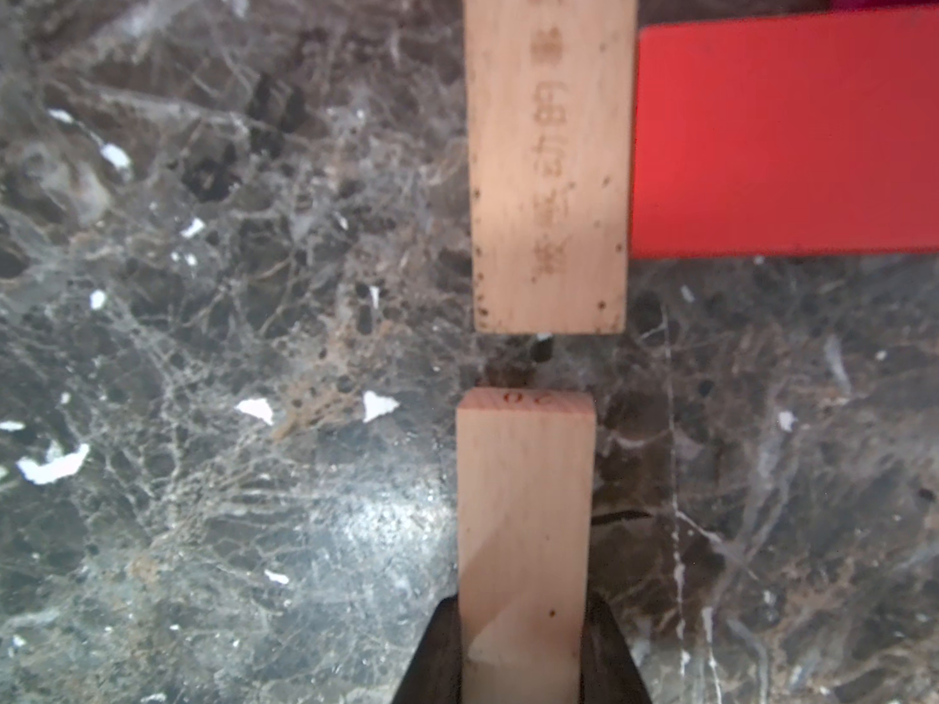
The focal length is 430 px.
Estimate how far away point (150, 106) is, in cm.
8.4
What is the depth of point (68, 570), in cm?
11.2
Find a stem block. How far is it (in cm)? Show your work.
Position in the image: (549, 156)
Edges: (468, 155), (630, 155)
Size in the image = 630 − 468 = 162 px
Physical size ≈ 2.5 cm
Distance from the camera = focal length × physical size / size in the image = 430 × 2.5 / 162 = 6.6 cm
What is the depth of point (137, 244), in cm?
9.1
